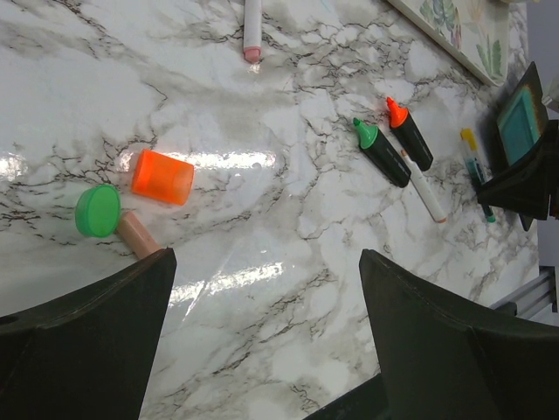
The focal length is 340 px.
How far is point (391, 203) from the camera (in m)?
0.36
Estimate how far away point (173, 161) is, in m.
0.20
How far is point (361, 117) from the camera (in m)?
0.33
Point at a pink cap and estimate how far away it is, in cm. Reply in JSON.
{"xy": [253, 52], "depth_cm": 24.4}
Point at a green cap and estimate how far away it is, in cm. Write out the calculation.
Location: (98, 209)
Opposite edges: (97, 186), (97, 236)
Size in the image = 236 - 186 = 50 px
Actual size ≈ 2.4 cm
Distance from the camera = focal length · actual size / size in the image = 340 · 2.4 / 50 = 16.3 cm
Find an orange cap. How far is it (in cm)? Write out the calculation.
Location: (163, 177)
Opposite edges: (135, 169), (190, 185)
Size in the image = √((190 - 135)² + (185 - 169)²) = 57 px
Actual size ≈ 3.2 cm
Distance from the camera = focal length · actual size / size in the image = 340 · 3.2 / 57 = 19.1 cm
